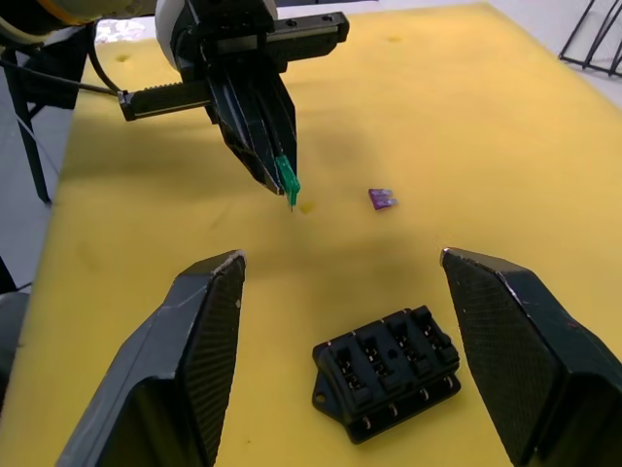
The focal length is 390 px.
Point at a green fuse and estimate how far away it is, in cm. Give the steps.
Pixel: (290, 180)
Endpoints: (282, 156), (296, 200)
Apparent span = sqrt((296 - 282)**2 + (200 - 156)**2) = 46 px
True span ~ 1.9 cm
Distance from the camera = focal length * true span / apparent span = 390 * 1.9 / 46 = 16.1 cm
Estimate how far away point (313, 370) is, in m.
0.208
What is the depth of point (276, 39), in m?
0.188
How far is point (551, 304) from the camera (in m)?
0.069
